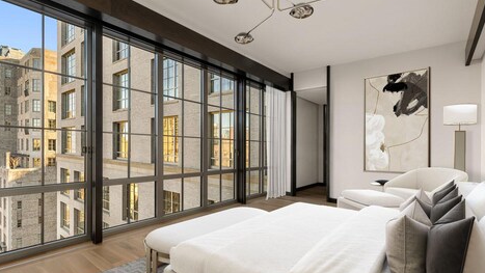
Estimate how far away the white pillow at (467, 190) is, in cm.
265.4
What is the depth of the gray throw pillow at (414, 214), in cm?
142.9
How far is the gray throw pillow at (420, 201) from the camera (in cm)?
189.7
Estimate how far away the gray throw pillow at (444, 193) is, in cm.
198.7
